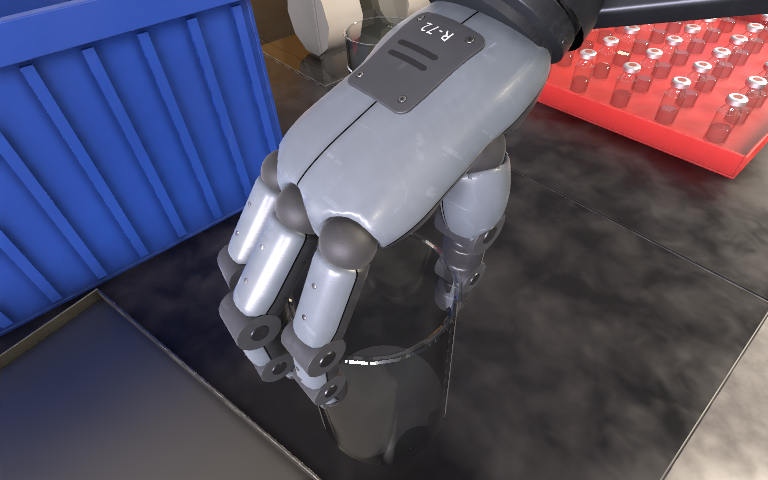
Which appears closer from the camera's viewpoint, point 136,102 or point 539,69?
point 539,69

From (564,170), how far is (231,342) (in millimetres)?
408

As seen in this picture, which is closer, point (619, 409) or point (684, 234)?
point (619, 409)

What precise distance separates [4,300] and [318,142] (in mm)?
384

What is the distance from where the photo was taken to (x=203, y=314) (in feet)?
1.295

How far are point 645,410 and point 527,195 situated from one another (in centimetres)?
24.6

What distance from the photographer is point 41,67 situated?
0.310 meters

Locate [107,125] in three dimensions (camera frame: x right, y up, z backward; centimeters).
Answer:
(-22.4, 9.3, -35.7)

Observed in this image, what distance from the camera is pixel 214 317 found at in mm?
392

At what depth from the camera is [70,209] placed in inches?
14.62

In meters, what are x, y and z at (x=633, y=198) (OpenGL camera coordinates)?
(0.271, 0.045, -0.480)

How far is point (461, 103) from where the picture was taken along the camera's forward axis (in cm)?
14.0

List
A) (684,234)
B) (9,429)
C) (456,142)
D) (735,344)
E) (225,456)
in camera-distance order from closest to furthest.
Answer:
(456,142), (225,456), (9,429), (735,344), (684,234)

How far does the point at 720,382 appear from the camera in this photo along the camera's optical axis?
330 mm

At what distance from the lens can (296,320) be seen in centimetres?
15.4

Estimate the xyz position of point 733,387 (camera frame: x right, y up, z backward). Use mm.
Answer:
(976, -412, -1232)

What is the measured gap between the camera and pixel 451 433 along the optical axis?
0.312 meters

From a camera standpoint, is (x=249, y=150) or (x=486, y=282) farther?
(x=249, y=150)

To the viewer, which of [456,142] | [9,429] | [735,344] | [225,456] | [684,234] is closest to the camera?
[456,142]

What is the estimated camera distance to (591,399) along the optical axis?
1.067 ft

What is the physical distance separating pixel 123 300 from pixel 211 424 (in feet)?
0.542

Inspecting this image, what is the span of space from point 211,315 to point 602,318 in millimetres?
340

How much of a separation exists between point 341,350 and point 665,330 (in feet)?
1.051
